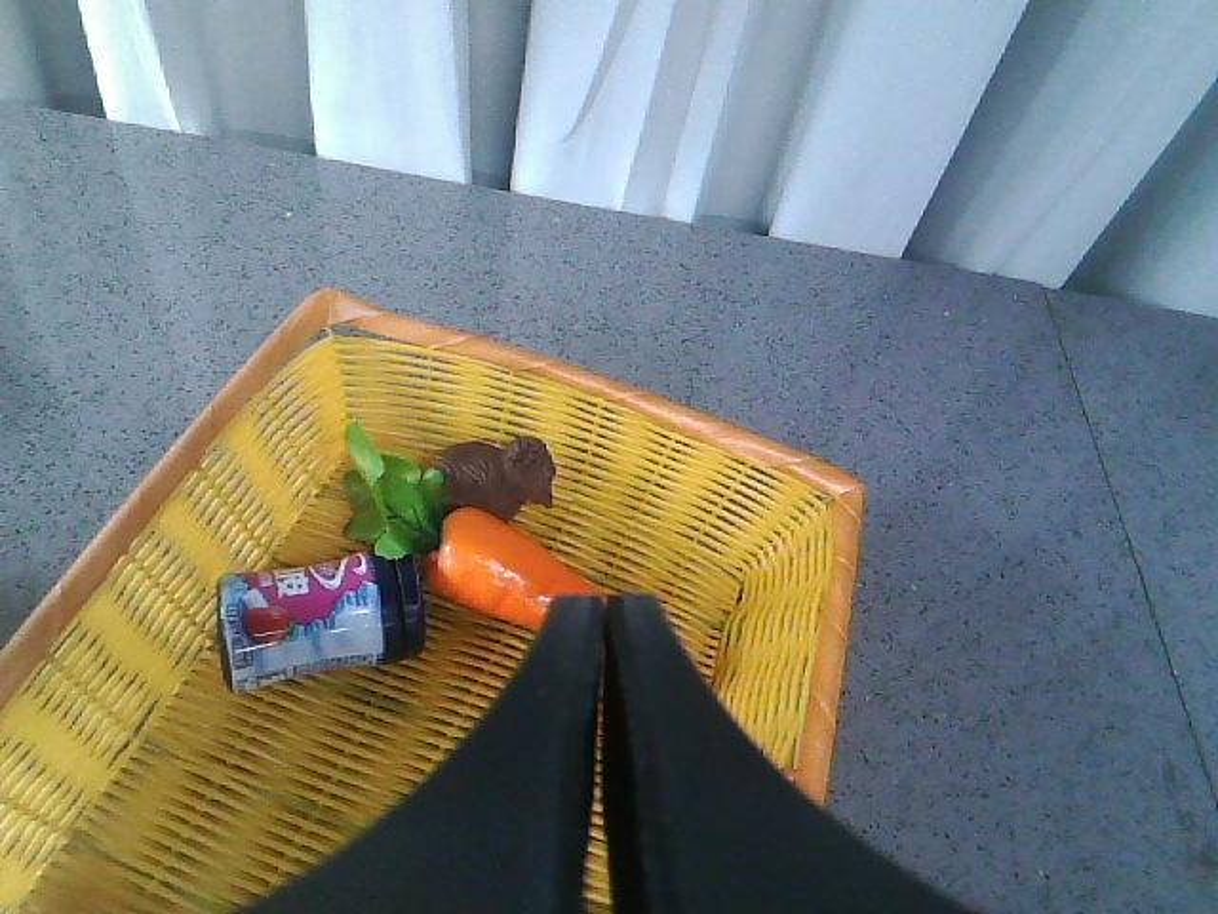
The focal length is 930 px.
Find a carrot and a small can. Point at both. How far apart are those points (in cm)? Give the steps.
Carrot: pixel (488, 566), depth: about 39.9 cm
Small can: pixel (353, 610), depth: about 37.9 cm
Difference across the image: about 5.4 cm
Depth difference = 39.9 - 37.9 = 2.0 cm
Total distance = sqrt(difference across the image^2 + depth difference^2) = sqrt(5.4^2 + 2.0^2) = 5.8 cm
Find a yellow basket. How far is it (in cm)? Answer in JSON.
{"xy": [162, 791], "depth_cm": 36.7}
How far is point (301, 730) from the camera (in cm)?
39.2
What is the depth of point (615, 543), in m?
0.469
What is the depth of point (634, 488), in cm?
47.4
